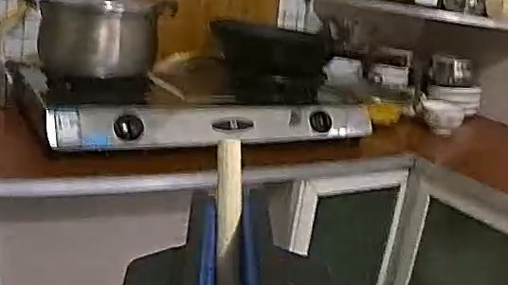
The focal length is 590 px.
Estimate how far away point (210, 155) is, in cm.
107.7
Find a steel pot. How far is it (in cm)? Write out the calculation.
Location: (98, 28)
Opposite edges: (39, 27), (156, 38)
Span in pixels = √((156 − 39)² + (38 − 27)²) = 118 px
Real span ≈ 23.2 cm
Depth = focal length × real span / span in pixels = 590 × 23.2 / 118 = 116.0 cm
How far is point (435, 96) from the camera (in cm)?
168.4
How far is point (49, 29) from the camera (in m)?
1.094
